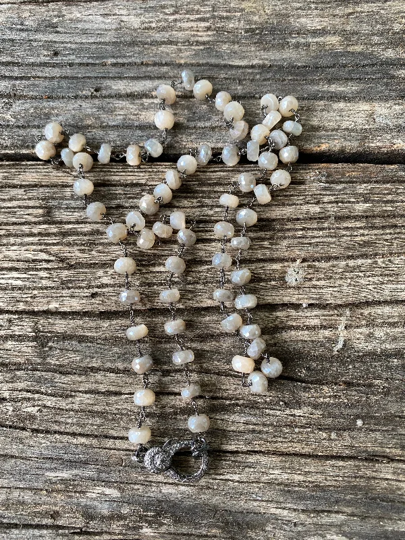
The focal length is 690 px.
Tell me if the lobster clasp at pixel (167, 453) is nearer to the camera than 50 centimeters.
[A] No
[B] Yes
B
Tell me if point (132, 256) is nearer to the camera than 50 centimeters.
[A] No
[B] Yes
B
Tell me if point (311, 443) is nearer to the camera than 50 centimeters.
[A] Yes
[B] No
A
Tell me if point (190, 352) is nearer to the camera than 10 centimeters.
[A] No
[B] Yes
A
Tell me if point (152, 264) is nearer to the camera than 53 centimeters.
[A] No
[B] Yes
B
